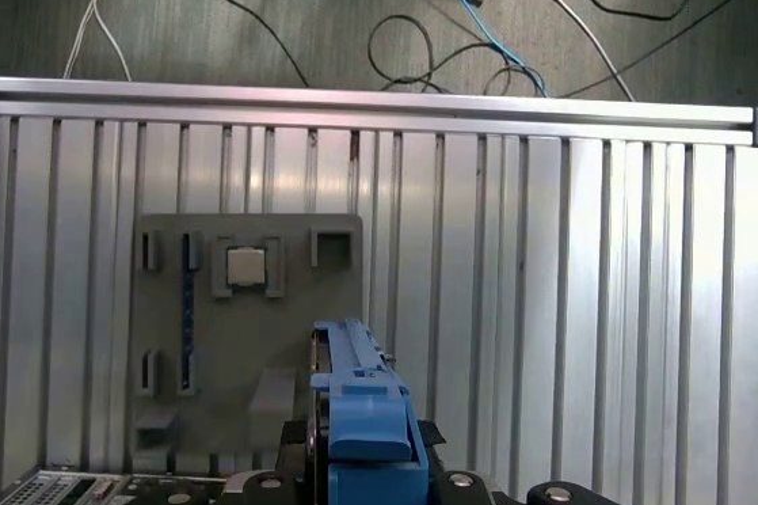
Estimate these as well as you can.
Compared with panning right, does panning the camera left carry less or more chance of the small square chip at pixel (246,266) blocking the middle of the view?
=> more
Would the small square chip at pixel (246,266) get closer to the centre if the camera's view shifted left?
=> yes
